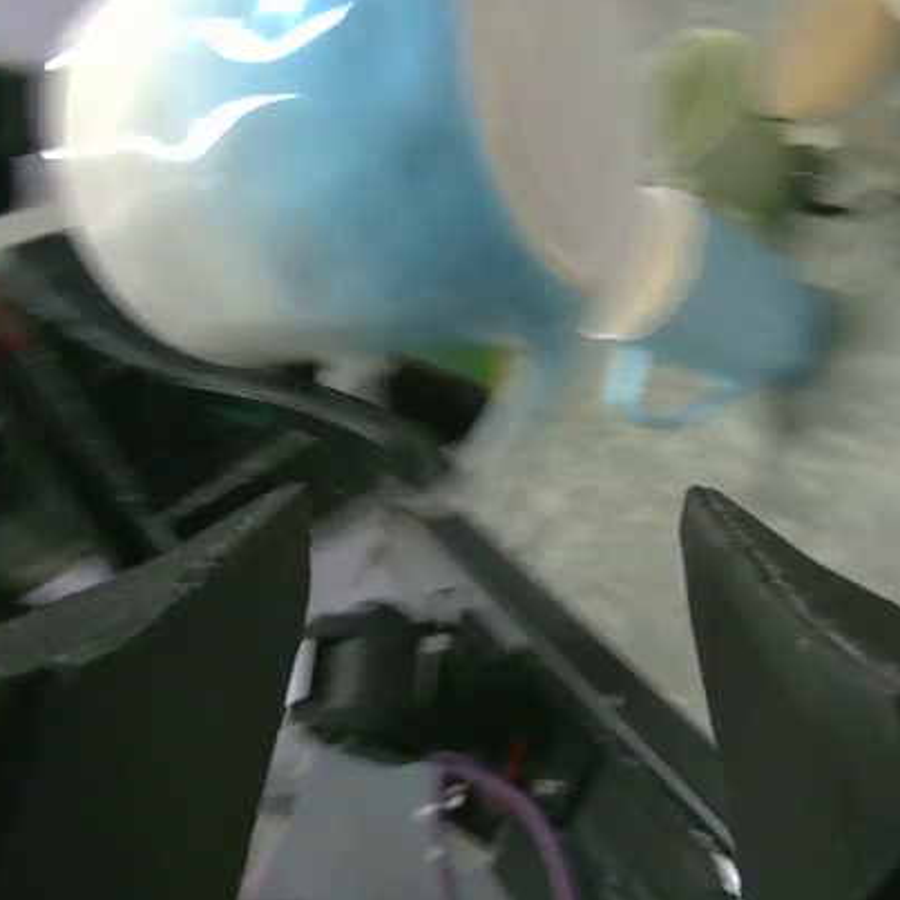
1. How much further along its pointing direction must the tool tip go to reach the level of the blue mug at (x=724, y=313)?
23cm
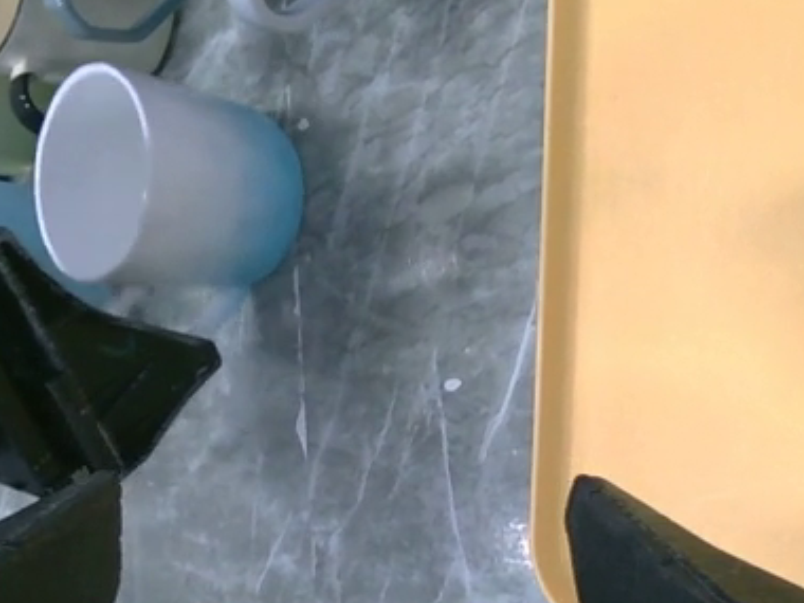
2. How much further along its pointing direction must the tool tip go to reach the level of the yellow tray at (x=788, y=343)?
9cm
